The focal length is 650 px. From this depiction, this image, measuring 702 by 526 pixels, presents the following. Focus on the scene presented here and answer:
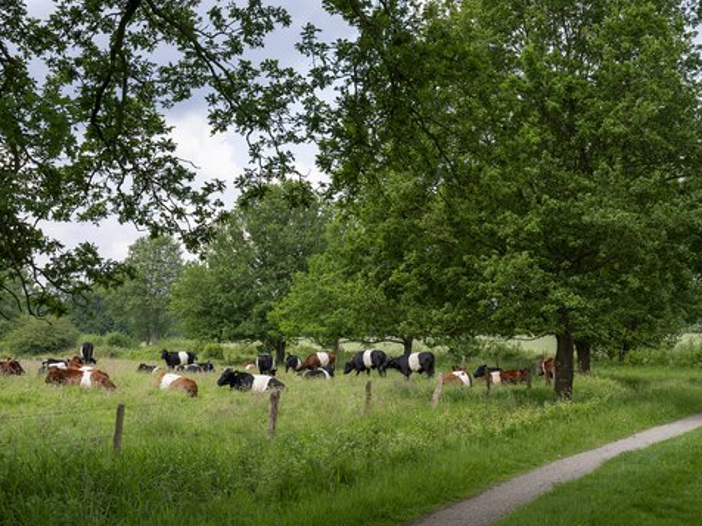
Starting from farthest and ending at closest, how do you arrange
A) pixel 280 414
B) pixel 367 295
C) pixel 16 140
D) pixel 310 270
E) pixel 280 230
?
pixel 280 230, pixel 310 270, pixel 367 295, pixel 280 414, pixel 16 140

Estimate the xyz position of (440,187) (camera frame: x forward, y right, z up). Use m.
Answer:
(12.91, 1.74, 1.47)

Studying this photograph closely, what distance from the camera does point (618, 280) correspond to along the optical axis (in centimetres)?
1933

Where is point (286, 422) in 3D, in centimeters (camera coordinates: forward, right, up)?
(1613, -160, -396)

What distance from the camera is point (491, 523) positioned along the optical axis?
805 centimetres

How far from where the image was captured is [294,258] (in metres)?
51.2

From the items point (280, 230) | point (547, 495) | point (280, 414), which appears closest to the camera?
point (547, 495)

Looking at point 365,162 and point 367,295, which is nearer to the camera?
point 365,162

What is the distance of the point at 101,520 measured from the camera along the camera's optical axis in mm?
6914

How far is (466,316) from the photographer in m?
20.3

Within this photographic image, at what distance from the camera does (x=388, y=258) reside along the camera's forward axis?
22345 mm

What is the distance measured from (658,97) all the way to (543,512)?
1402cm

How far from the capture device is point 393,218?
20.6 meters

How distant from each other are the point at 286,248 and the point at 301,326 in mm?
12856

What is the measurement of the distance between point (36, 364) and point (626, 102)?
29021 mm

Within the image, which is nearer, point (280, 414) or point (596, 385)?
point (280, 414)

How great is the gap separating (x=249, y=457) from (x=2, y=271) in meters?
4.56

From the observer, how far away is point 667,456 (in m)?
12.0

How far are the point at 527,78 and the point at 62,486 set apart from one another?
52.3 ft

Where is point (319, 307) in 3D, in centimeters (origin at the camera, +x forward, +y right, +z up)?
(3932, -192, -267)

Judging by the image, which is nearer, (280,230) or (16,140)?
(16,140)

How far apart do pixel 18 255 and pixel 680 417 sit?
17808 mm

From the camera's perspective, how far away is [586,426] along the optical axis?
1543cm
